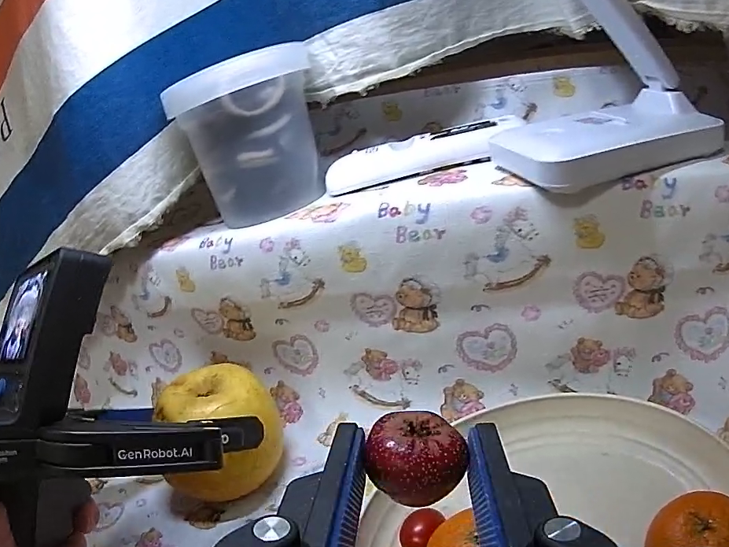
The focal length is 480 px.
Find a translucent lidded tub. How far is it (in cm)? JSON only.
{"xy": [252, 144], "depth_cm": 27.6}
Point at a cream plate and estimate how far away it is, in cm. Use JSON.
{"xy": [613, 451], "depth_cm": 24.3}
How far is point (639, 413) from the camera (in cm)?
24.3
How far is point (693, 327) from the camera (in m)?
0.246
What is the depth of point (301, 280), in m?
0.291
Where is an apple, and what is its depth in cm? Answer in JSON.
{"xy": [239, 390], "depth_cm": 27.6}
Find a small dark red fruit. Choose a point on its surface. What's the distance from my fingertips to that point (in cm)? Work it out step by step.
Where the fingertips would meet: at (420, 445), depth ≈ 12.9 cm
Small dark red fruit: at (417, 456), depth ≈ 10.9 cm
Forward = object depth - fingertip depth = 10.9 - 12.9 = -2.0 cm
Right of the fingertips ≈ -0.1 cm
Down from the fingertips ≈ -0.3 cm
Distance = √(forward² + right² + down²) = √((-2.0)² + (-0.1)² + (-0.3)²) = 2.0 cm
